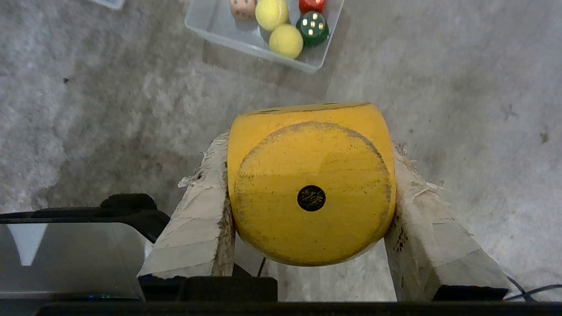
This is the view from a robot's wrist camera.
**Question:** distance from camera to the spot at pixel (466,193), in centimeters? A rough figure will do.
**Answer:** Looks like 56 cm.

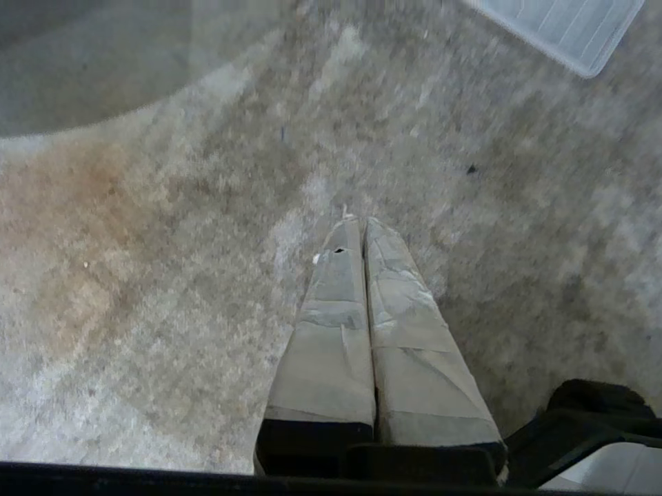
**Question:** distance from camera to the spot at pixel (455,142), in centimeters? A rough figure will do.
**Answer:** Looks like 59 cm.

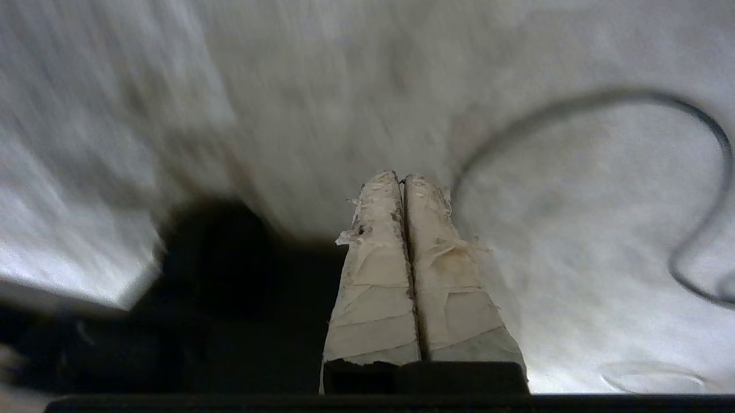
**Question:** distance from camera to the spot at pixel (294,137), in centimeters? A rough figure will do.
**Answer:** Looks like 36 cm.

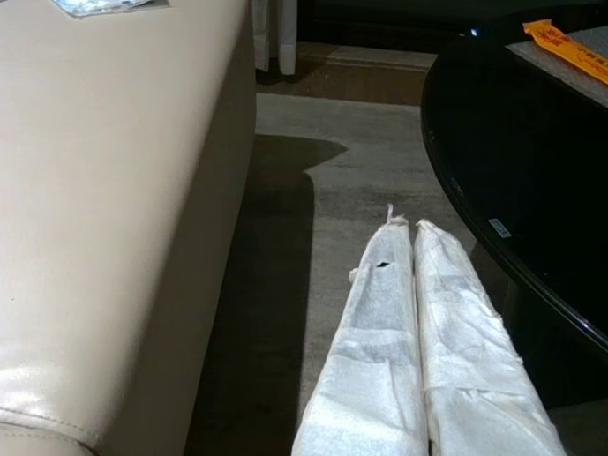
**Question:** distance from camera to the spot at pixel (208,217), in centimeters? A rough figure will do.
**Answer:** Looks like 65 cm.

